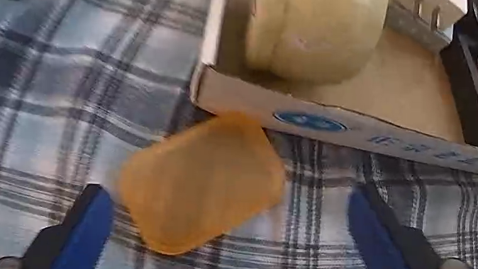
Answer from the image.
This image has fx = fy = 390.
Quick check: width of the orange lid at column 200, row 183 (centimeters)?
6.0 cm
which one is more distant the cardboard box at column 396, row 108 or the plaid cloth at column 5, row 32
the cardboard box
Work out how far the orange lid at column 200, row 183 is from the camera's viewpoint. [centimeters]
13.8 cm
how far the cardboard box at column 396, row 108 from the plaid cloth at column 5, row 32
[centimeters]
19.9 cm
